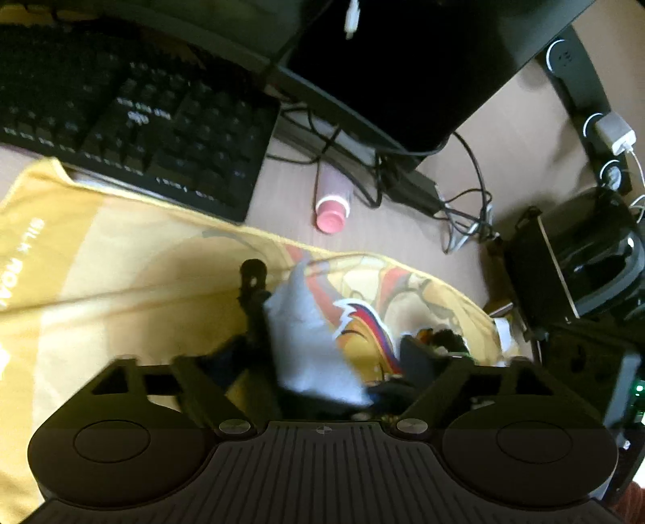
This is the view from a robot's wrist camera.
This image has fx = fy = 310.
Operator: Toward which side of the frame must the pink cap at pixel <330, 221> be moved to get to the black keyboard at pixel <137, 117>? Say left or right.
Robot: Left
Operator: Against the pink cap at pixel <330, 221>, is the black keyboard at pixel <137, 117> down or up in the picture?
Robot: Up
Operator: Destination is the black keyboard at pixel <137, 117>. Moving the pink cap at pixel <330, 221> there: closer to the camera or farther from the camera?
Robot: Closer
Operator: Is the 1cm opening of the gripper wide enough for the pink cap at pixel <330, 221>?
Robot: Nope
